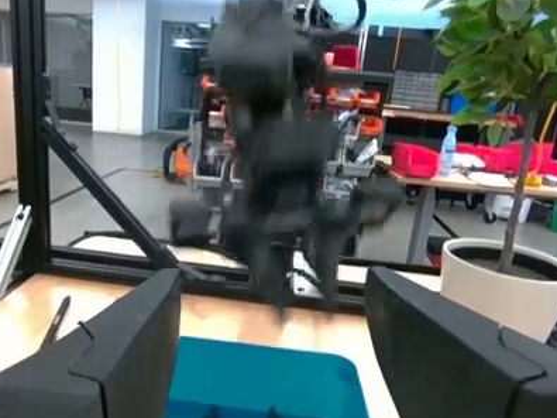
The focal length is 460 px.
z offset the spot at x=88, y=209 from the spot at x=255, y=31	3.06 m
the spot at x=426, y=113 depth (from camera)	3.61 m
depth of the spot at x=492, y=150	2.56 m
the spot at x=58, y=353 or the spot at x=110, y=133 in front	the spot at x=58, y=353
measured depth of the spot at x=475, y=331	0.08 m
